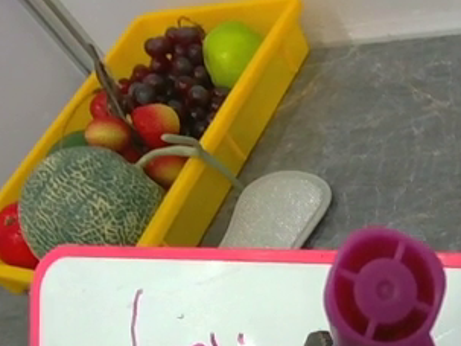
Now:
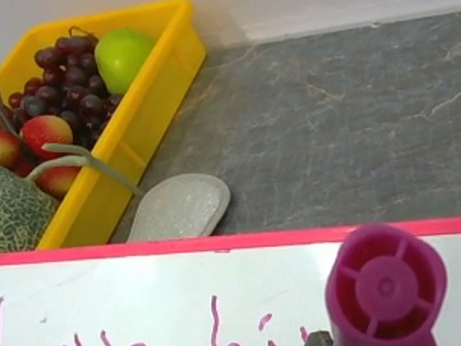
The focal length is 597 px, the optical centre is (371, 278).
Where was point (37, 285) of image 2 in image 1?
[177, 282]
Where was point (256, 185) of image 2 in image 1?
[357, 187]
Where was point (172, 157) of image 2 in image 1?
[272, 152]
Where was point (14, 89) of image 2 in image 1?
[122, 75]
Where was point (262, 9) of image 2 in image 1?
[368, 9]
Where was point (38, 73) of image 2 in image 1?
[145, 61]
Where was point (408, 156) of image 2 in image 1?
out of view
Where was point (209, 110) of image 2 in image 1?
[310, 107]
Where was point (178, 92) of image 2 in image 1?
[281, 87]
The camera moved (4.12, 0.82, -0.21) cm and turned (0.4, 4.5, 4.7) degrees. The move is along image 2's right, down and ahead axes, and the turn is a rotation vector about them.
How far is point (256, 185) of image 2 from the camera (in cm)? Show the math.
Match in image 1: (357, 187)
Lens distortion: small
Corrected for the turn = (357, 187) rotated by (-0.4, -4.5, -4.7) degrees = (303, 194)
Disparity in x = 303 - 256 = 47 px
Pixels from centre = 303 - 371 = -68 px
Depth = (focal length × move right - pixels from centre × move ahead) / disparity = (597 × 4.12 - (-68) × (-0.21)) / 47 = (2459.64 - 14.28) / 47 = 2445.36 / 47 = 52.0 cm
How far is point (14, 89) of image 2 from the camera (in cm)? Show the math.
Match in image 1: (122, 75)
Lens distortion: too large to triangulate
Depth by eye ≈ 67.3 cm
